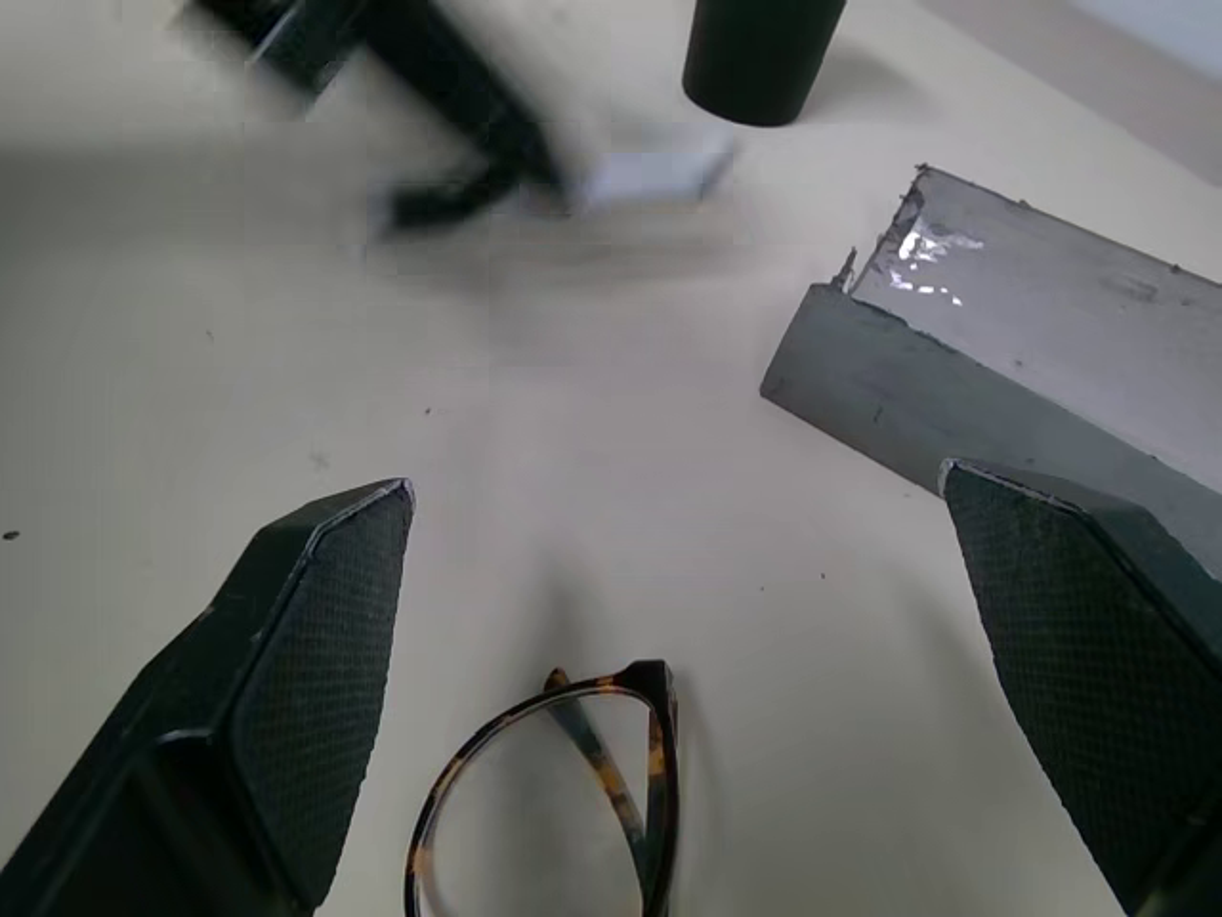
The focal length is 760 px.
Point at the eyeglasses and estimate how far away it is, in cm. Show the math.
Pixel: (564, 803)
Endpoints: (432, 788), (678, 788)
Apparent size = 678 - 432 = 246 px
Physical size ≈ 4.5 cm
Distance = focal length * physical size / apparent size = 760 * 4.5 / 246 = 13.9 cm
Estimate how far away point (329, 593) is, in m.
0.074
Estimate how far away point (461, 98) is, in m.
0.186
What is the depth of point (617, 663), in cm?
15.4
